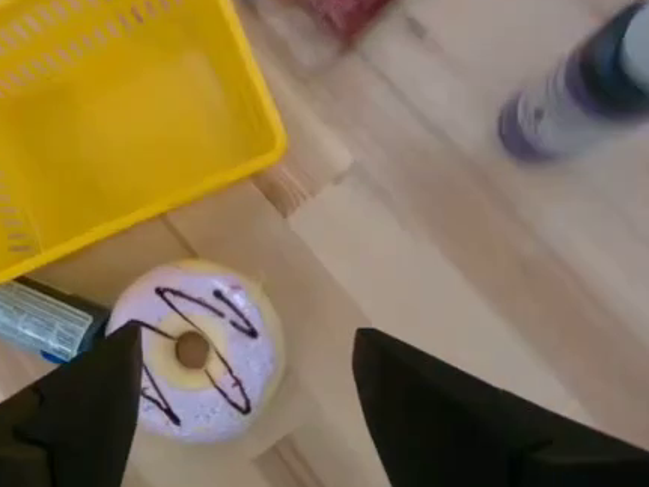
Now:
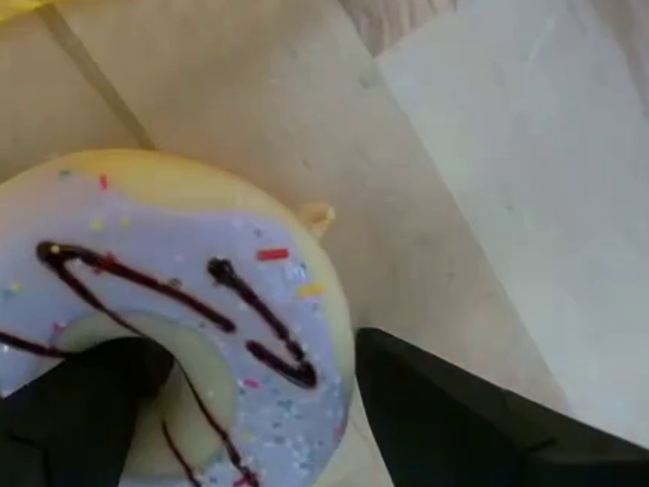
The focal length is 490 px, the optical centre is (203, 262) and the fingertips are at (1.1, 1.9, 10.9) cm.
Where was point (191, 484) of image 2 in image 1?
[215, 388]
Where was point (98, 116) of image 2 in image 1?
[177, 249]
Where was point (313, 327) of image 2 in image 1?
[253, 314]
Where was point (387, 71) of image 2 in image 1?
[291, 223]
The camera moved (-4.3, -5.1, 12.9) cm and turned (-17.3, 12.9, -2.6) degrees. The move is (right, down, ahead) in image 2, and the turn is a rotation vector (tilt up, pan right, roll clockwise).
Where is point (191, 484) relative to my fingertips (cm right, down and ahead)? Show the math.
In image 1: (215, 388)
Lens distortion: small
With the camera's turn undone = (215, 388) rotated by (17.3, -12.9, 2.6) degrees = (102, 236)
Disparity in y = 236 - 484 = -248 px
Pixels from centre = 236 - 262 = -26 px
Depth = (focal length · move down - pixels from centre · move ahead) / disparity = (490 · (-5.1) - (-26) · 12.9) / (-248) = (-2499 - (-335.4)) / (-248) = -2163.6 / (-248) = 8.7 cm
Right of the camera = (x - centre x) · depth / focal length = (191 - 203) · 8.7 / 490 = -0.2 cm
Down from the camera = (y - centre y) · depth / focal length = (484 - 262) · 8.7 / 490 = 3.9 cm
From the fingertips = (right, down, depth) - fingertips = (-0.2, 3.9, 8.7) - (1.1, 1.9, 10.9) = (-1.3, 2.0, -2.2) cm
Would the fingertips close on that exact spot? maybe
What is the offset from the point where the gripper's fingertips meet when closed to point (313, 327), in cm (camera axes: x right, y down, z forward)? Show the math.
In image 1: (253, 314)
Lens distortion: small
With the camera's turn undone = (253, 314) rotated by (17.3, -12.9, 2.6) degrees = (142, 164)
Disparity in x = 142 - 313 = -171 px
Pixels from centre = 142 - 203 = -61 px
Depth = (focal length · move right - pixels from centre · move ahead) / disparity = (490 · (-4.3) - (-61) · 12.9) / (-171) = (-2107 - (-786.9)) / (-171) = -1320.1 / (-171) = 7.7 cm
Right of the camera = (x - centre x) · depth / focal length = (313 - 203) · 7.7 / 490 = 1.7 cm
Down from the camera = (y - centre y) · depth / focal length = (327 - 262) · 7.7 / 490 = 1.0 cm
From the fingertips = (right, down, depth) - fingertips = (1.7, 1.0, 7.7) - (1.1, 1.9, 10.9) = (0.6, -0.9, -3.2) cm
Would the fingertips close on that exact spot? no
